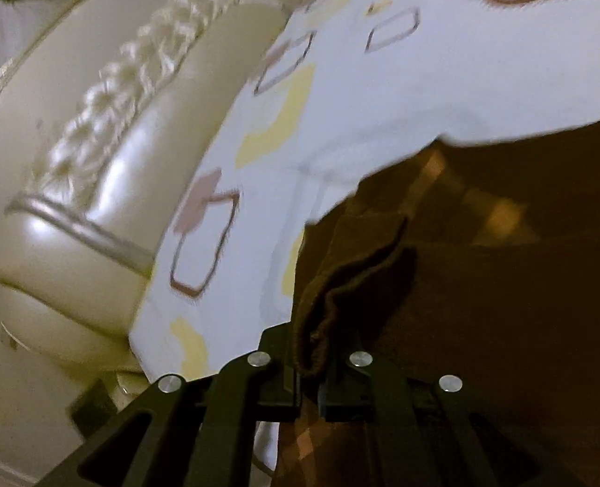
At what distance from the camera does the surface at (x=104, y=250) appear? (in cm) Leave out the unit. 67.8
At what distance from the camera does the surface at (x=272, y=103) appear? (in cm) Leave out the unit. 59.7
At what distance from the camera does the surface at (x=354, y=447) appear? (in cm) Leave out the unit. 15.5
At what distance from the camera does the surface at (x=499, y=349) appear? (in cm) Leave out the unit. 11.3
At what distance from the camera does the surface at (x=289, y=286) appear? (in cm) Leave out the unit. 29.4
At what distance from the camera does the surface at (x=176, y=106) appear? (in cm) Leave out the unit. 81.1
